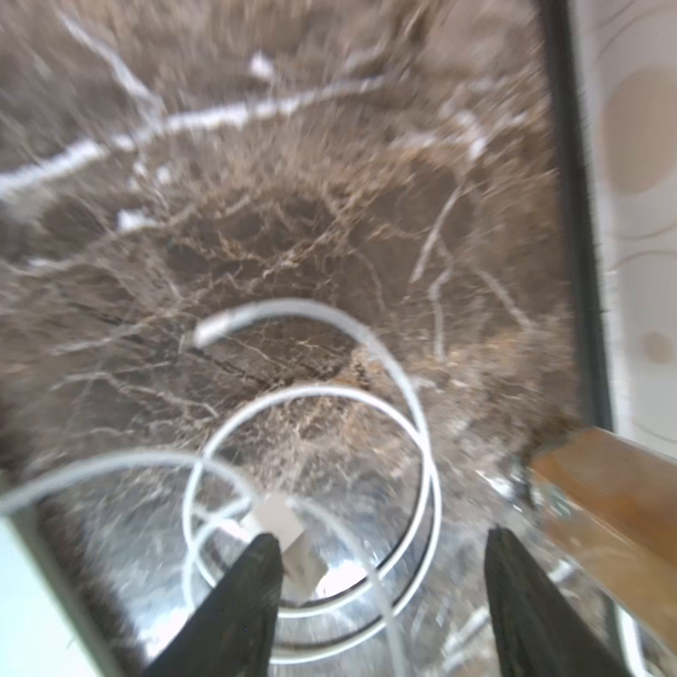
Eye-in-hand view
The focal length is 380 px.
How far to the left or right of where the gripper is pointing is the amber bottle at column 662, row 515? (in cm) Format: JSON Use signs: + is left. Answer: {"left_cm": -8.7}
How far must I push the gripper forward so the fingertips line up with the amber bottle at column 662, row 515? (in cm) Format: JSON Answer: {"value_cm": 2.1}
